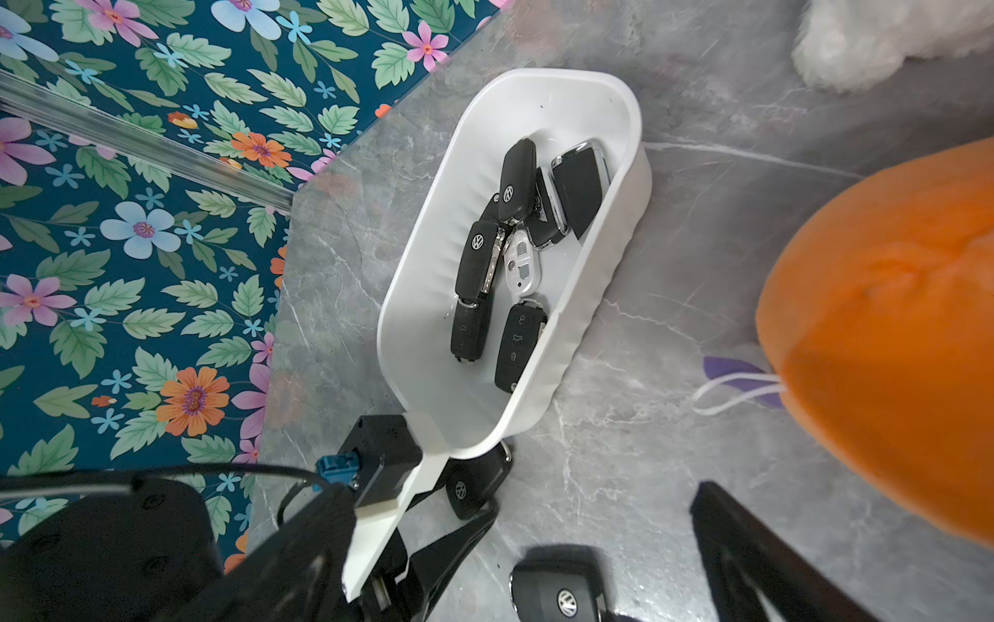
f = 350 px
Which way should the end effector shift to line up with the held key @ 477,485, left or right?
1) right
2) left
2) left
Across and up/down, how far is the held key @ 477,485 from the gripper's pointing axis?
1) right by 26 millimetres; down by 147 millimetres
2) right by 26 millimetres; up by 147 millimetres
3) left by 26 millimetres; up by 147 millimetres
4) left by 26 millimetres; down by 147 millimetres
4) left by 26 millimetres; down by 147 millimetres
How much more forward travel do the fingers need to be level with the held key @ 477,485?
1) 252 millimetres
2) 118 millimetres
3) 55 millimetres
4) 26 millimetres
2) 118 millimetres
